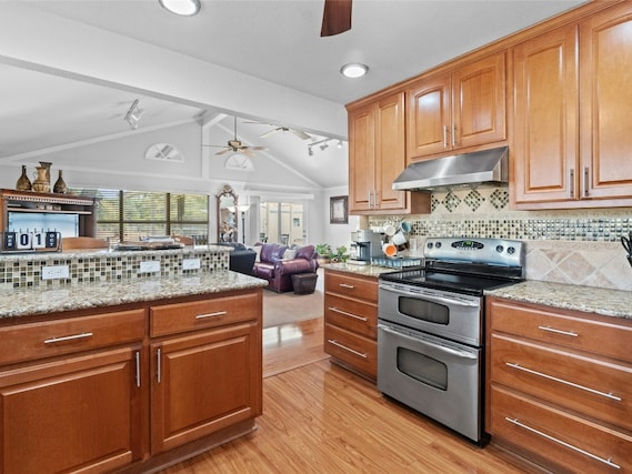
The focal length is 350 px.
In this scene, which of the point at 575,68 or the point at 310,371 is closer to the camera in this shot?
the point at 575,68

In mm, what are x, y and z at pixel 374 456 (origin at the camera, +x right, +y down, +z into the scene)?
(325, 1204, 1878)

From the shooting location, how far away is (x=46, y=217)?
602cm

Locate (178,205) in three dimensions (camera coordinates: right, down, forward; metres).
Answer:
(-3.20, -0.73, 8.20)

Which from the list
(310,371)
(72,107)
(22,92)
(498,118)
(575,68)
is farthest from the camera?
(72,107)

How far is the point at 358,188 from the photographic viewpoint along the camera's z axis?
10.6 ft

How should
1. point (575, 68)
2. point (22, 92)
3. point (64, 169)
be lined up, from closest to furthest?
point (575, 68) → point (22, 92) → point (64, 169)

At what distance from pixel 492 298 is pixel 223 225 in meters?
7.75

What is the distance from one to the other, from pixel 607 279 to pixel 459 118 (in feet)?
4.46

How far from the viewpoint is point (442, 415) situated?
2.05 meters

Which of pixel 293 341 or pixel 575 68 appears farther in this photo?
pixel 293 341

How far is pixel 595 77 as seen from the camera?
177 cm

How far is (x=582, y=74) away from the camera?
71.5 inches

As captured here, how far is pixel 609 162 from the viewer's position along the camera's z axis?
68.1 inches

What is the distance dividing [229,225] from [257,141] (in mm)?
2469

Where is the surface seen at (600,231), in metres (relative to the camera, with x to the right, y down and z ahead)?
(1.69, -0.03, 1.98)

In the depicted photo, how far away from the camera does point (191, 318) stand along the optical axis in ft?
6.00

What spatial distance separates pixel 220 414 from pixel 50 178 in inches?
263

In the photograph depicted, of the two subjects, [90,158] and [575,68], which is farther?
[90,158]

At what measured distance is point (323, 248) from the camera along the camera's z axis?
994 cm

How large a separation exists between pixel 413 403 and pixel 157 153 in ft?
25.2

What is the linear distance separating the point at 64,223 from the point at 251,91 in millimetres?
5333

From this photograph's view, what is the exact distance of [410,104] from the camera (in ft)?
8.98
